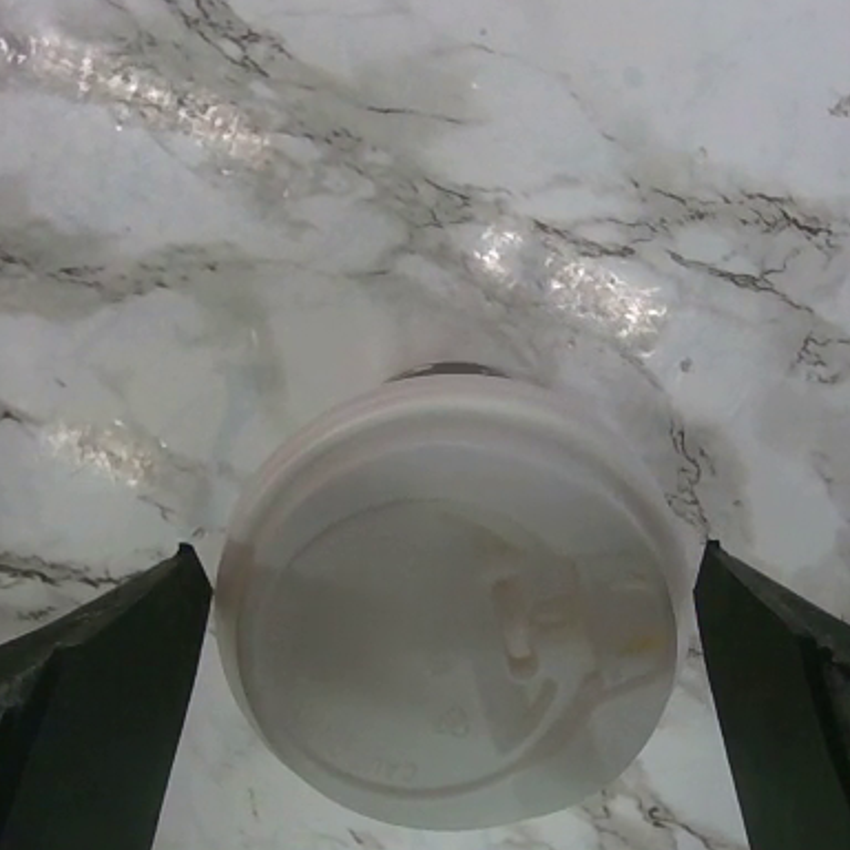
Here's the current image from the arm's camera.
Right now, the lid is 0.4 in from the gripper tips.
